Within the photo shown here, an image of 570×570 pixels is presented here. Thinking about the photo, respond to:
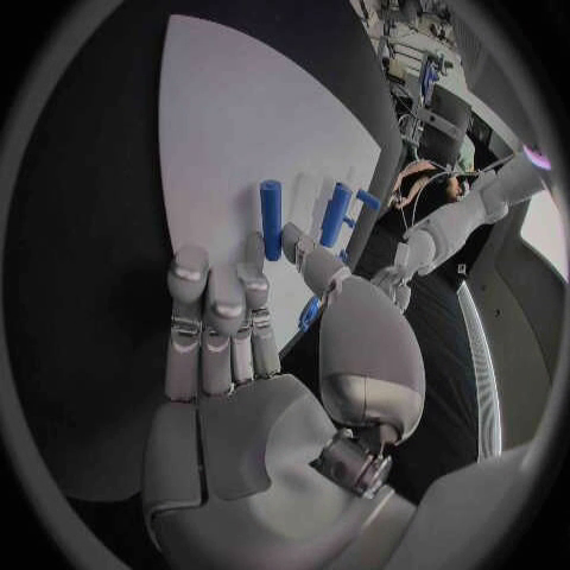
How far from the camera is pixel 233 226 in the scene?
0.108 m

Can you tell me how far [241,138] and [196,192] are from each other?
37 millimetres

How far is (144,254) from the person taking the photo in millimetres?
70

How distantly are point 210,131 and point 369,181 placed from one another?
345 millimetres

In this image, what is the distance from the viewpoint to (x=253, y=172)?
0.098 m

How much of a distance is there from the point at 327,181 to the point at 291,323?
231 mm

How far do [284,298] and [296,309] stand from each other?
80 millimetres

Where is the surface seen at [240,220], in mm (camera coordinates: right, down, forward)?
(-29, -36, 110)

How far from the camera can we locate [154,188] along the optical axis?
0.060 metres

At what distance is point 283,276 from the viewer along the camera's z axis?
0.645ft

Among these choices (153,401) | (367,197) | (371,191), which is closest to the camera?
(153,401)

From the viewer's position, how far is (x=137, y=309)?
0.257 ft

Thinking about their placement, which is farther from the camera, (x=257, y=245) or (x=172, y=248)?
(x=257, y=245)

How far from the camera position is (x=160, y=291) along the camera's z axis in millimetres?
88

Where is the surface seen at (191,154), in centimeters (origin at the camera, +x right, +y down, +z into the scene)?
(-4.5, -5.2, 6.4)

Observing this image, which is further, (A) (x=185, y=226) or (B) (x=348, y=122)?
(B) (x=348, y=122)

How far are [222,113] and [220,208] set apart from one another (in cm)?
4.6

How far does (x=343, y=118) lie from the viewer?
0.133 m

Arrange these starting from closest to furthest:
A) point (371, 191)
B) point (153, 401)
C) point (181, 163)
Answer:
point (181, 163), point (153, 401), point (371, 191)

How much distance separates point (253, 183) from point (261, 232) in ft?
0.119

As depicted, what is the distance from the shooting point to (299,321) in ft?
1.215

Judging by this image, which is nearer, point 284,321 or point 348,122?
point 348,122

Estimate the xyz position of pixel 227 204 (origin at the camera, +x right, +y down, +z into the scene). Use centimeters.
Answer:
(-3.5, -4.1, 9.5)
